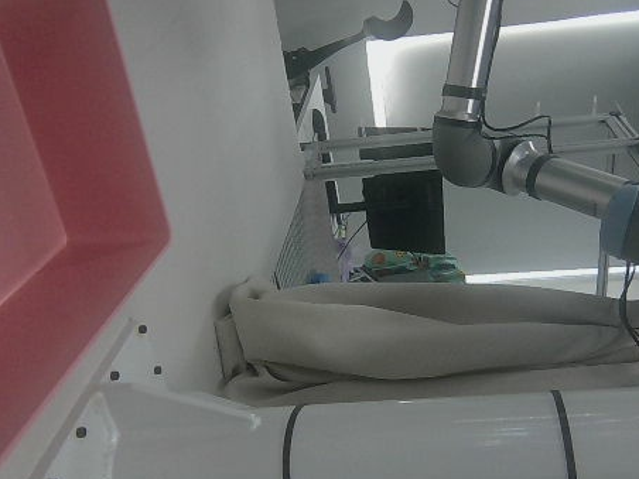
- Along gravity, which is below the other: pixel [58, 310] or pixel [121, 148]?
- pixel [58, 310]
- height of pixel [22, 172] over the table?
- 0.0 centimeters
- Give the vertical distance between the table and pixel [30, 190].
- 0.0 centimeters
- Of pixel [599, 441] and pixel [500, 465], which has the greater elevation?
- pixel [599, 441]
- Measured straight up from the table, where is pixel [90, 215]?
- 3.2 centimeters
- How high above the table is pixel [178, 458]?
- 8.6 centimeters
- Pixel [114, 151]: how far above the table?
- 7.4 centimeters
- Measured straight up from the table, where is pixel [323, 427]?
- 22.8 centimeters
